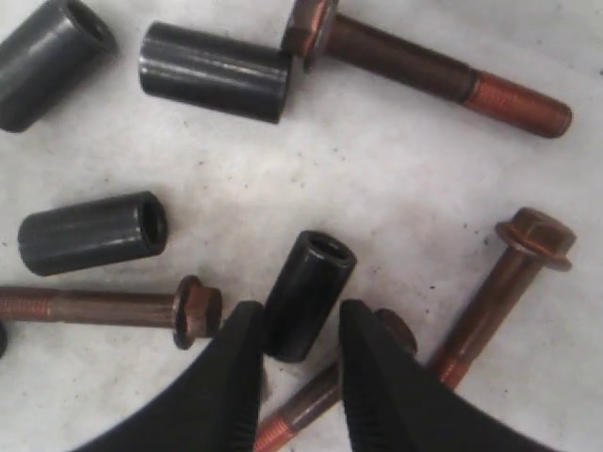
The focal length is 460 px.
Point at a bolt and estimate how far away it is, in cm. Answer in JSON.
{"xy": [317, 32], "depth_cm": 10.4}
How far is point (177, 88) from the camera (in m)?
0.11
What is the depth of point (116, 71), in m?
0.12
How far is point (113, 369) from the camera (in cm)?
14.9
